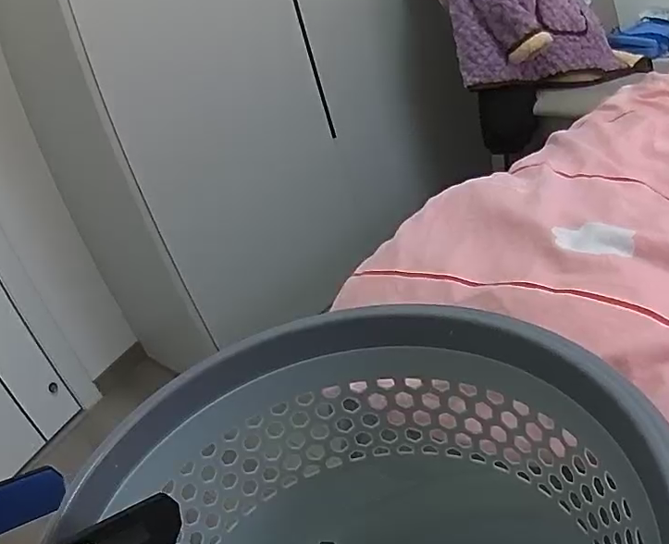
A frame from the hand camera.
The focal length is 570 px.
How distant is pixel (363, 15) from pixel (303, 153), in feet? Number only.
1.3
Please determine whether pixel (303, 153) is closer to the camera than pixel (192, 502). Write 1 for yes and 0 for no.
0
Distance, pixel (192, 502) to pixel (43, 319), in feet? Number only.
4.8
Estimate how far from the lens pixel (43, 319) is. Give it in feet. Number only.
5.0
